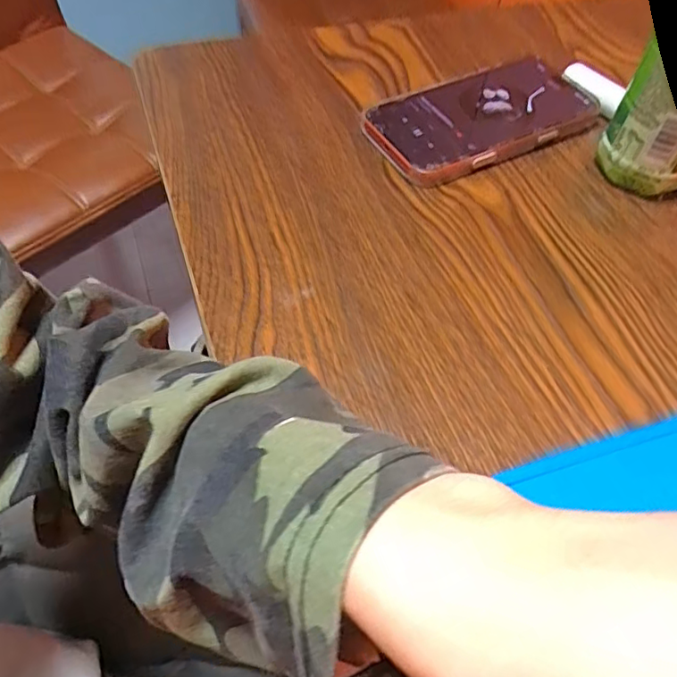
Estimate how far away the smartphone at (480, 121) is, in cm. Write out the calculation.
Edge pixels: (381, 153), (577, 88)
Physical size across the line of sight ≈ 14.6 cm
Size in pixels = √((577 − 381)² + (153 − 88)²) = 206 px
Focal length ≈ 580 px
Distance from the camera = focal length × physical size ÷ size in pixels = 580 × 14.6 ÷ 206 = 41.1 cm
